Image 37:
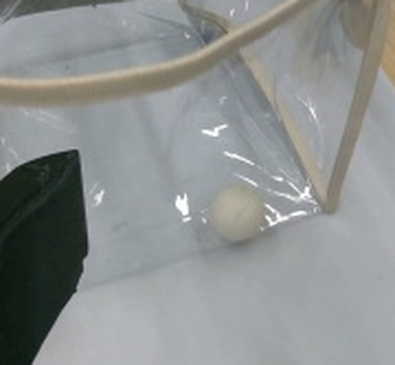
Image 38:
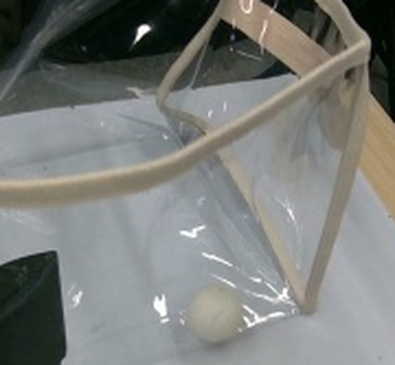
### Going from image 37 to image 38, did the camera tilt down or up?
Up.

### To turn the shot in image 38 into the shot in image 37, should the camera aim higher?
No.

